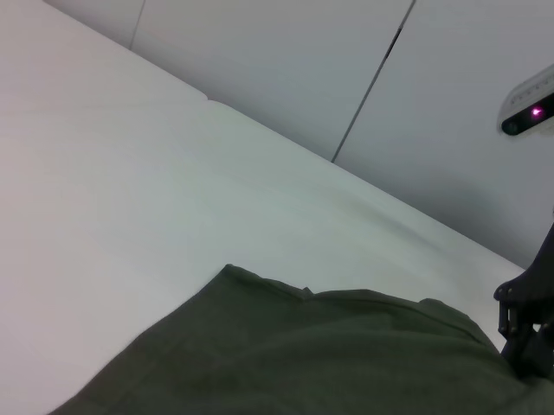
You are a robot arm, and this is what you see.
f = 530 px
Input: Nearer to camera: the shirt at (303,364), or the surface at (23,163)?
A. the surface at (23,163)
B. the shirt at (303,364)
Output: B
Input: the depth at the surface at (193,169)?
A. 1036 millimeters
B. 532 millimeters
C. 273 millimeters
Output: B
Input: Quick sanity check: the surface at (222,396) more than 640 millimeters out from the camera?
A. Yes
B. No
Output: B
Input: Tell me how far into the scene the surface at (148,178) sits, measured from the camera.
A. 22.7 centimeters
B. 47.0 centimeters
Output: B
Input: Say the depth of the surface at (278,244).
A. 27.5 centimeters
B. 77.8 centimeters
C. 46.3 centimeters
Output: C
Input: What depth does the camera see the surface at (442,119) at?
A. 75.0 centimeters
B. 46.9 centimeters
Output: A
